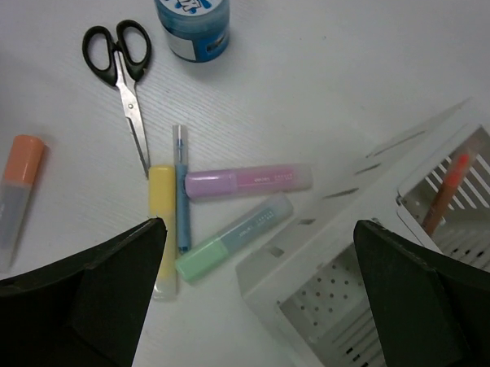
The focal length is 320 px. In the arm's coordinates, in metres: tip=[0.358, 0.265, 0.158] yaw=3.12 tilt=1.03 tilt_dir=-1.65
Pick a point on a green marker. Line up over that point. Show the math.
Green marker: at (232, 238)
Where the gripper would land: (245, 231)
Error right in the image: about -0.012 m
Error up in the image: about -0.006 m
Image right, in the arm's axes = (cos(yaw), sin(yaw)) = (cos(3.12), sin(3.12)) = (-1.000, 0.022)
Image up, in the arm's axes = (-sin(yaw), cos(yaw)) = (-0.022, -1.000)
Move = error right * image right + error up * image up = -0.012 * (-1.000, 0.022) + (-0.006) * (-0.022, -1.000) = (0.012, 0.006) m
Goal = tip + move = (0.358, 0.265) + (0.012, 0.006) = (0.370, 0.271) m
Distance to move = sqrt(0.012^2 + 0.006^2) = 0.013 m
Lined up to begin with (within 0.02 m)? 0.013 < 0.02, so yes
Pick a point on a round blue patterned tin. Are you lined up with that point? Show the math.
Round blue patterned tin: at (192, 13)
Where the gripper would land: (245, 231)
Error right in the image: about -0.046 m
Error up in the image: about 0.170 m
Image right, in the arm's axes = (cos(yaw), sin(yaw)) = (cos(3.12), sin(3.12)) = (-1.000, 0.022)
Image up, in the arm's axes = (-sin(yaw), cos(yaw)) = (-0.022, -1.000)
Move = error right * image right + error up * image up = -0.046 * (-1.000, 0.022) + 0.170 * (-0.022, -1.000) = (0.042, -0.171) m
Goal = tip + move = (0.358, 0.265) + (0.042, -0.171) = (0.400, 0.094) m
Distance to move = sqrt(0.042^2 + (-0.171)^2) = 0.176 m
Lined up (within 0.02 m)? 0.176 >= 0.02, so no
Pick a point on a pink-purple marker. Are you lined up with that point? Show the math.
Pink-purple marker: at (247, 182)
Where the gripper would land: (245, 231)
Error right in the image: about 0.002 m
Error up in the image: about 0.044 m
Image right, in the arm's axes = (cos(yaw), sin(yaw)) = (cos(3.12), sin(3.12)) = (-1.000, 0.022)
Image up, in the arm's axes = (-sin(yaw), cos(yaw)) = (-0.022, -1.000)
Move = error right * image right + error up * image up = 0.002 * (-1.000, 0.022) + 0.044 * (-0.022, -1.000) = (-0.003, -0.044) m
Goal = tip + move = (0.358, 0.265) + (-0.003, -0.044) = (0.355, 0.221) m
Distance to move = sqrt((-0.003)^2 + (-0.044)^2) = 0.044 m
Lined up (within 0.02 m)? 0.044 >= 0.02, so no
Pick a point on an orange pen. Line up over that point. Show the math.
Orange pen: at (445, 191)
Where the gripper would land: (245, 231)
Error right in the image: about 0.141 m
Error up in the image: about 0.027 m
Image right, in the arm's axes = (cos(yaw), sin(yaw)) = (cos(3.12), sin(3.12)) = (-1.000, 0.022)
Image up, in the arm's axes = (-sin(yaw), cos(yaw)) = (-0.022, -1.000)
Move = error right * image right + error up * image up = 0.141 * (-1.000, 0.022) + 0.027 * (-0.022, -1.000) = (-0.142, -0.024) m
Goal = tip + move = (0.358, 0.265) + (-0.142, -0.024) = (0.216, 0.241) m
Distance to move = sqrt((-0.142)^2 + (-0.024)^2) = 0.144 m
Lined up to begin with (within 0.02 m)? 0.144 >= 0.02, so no
